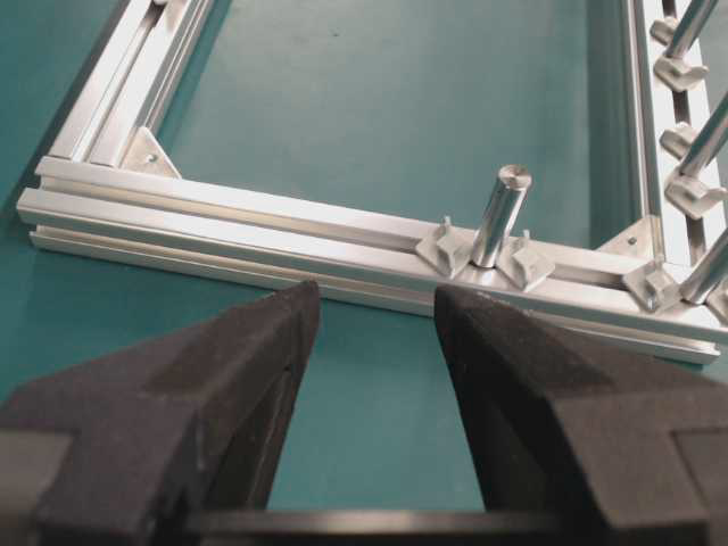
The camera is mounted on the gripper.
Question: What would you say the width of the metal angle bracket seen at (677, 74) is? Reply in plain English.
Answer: I'd estimate 2.4cm.

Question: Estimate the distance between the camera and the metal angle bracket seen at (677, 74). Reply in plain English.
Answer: The camera is 37.0cm from the metal angle bracket seen at (677, 74).

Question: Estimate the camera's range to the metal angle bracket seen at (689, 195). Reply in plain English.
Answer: I'd say 32.9cm.

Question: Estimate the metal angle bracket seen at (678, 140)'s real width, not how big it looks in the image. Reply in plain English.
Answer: Close to 1.4cm.

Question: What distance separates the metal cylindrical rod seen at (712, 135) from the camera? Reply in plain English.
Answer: 31.7cm.

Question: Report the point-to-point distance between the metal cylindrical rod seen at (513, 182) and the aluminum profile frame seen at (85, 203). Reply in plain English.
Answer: Just about 17.9cm.

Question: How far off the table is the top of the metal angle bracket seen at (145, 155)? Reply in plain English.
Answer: It reaches 2.1cm.

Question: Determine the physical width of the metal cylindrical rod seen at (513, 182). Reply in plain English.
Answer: Close to 1.3cm.

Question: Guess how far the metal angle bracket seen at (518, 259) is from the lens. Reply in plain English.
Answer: Its depth is about 30.2cm.

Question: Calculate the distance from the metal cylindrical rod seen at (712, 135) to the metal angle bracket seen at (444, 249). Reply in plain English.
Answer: About 13.1cm.

